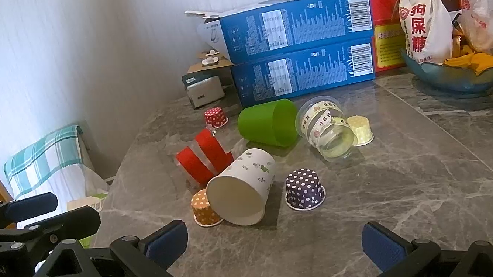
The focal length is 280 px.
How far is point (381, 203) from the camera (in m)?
0.295
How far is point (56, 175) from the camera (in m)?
0.685
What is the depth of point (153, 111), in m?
0.796
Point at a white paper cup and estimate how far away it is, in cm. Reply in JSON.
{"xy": [238, 192], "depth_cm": 29.1}
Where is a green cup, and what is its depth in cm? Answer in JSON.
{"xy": [269, 124], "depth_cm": 39.5}
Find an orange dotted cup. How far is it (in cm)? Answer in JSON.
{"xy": [205, 217], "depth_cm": 32.3}
